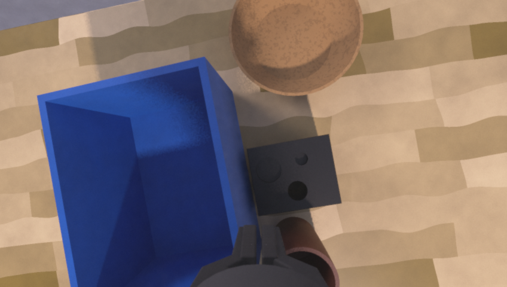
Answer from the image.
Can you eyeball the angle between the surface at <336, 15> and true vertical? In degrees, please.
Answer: Roughly 41 degrees.
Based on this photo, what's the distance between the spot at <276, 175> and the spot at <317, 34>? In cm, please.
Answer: Roughly 17 cm.
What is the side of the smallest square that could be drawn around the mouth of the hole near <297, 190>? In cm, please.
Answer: Roughly 2 cm.
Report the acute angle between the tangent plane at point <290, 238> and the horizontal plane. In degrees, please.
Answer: Roughly 89 degrees.
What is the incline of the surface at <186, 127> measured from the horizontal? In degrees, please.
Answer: Roughly 0 degrees.
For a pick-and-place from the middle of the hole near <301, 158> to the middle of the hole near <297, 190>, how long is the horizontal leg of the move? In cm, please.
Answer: Roughly 3 cm.
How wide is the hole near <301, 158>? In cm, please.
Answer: Roughly 1 cm.
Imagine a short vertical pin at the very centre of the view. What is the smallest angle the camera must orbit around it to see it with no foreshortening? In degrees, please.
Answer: Roughly 85 degrees.
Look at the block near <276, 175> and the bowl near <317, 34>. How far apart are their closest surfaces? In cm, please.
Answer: Roughly 4 cm.
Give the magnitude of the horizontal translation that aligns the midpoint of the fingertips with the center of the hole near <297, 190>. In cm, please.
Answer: Roughly 4 cm.
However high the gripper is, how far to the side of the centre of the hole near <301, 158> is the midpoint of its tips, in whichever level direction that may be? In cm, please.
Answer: Roughly 6 cm.
